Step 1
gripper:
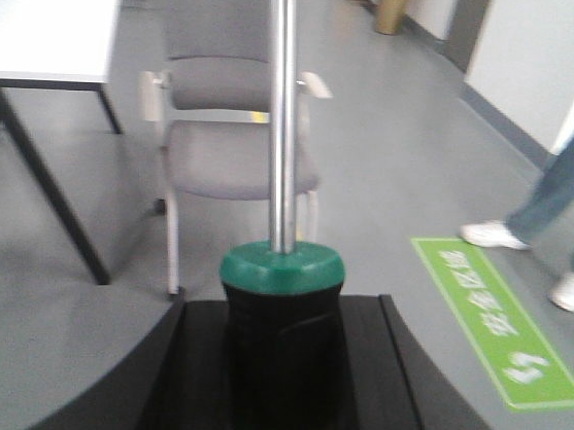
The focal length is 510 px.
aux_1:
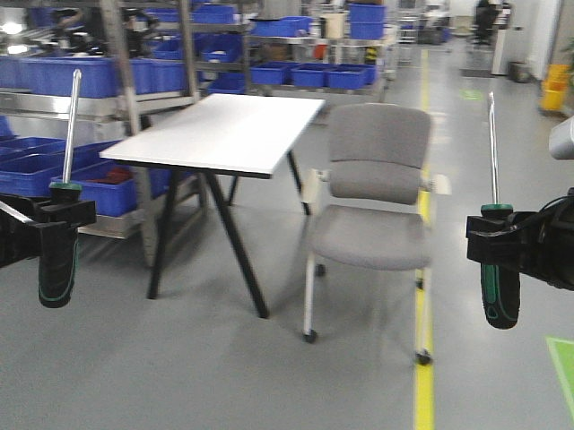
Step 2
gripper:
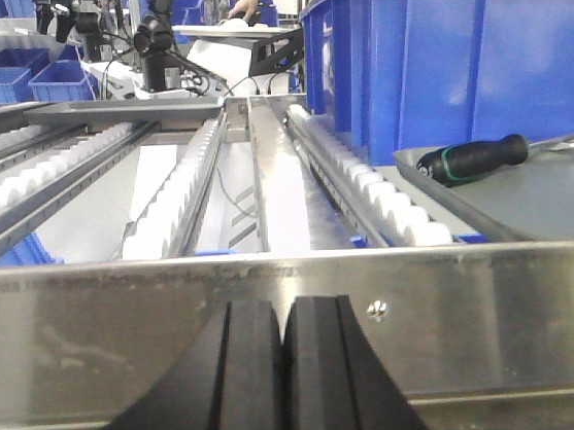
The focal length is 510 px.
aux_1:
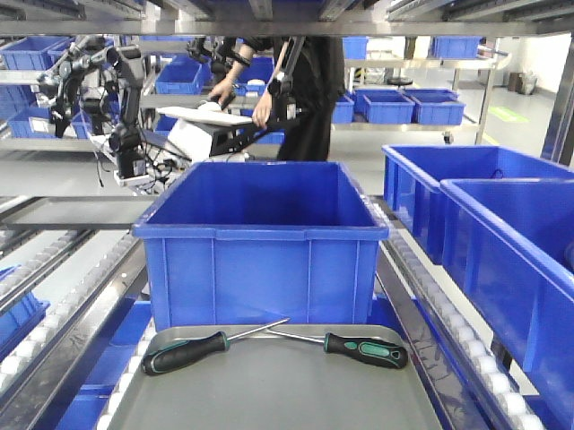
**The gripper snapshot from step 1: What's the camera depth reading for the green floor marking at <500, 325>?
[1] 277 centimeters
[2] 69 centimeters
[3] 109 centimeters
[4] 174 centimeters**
[4]

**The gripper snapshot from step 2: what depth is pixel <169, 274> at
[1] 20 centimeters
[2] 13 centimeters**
[1]

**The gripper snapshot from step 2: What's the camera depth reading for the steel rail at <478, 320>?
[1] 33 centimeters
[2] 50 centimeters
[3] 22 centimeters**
[3]

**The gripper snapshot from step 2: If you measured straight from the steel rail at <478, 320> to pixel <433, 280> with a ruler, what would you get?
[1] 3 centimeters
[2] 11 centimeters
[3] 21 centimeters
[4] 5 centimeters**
[1]

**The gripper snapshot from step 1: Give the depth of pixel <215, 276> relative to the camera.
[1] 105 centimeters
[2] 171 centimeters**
[2]

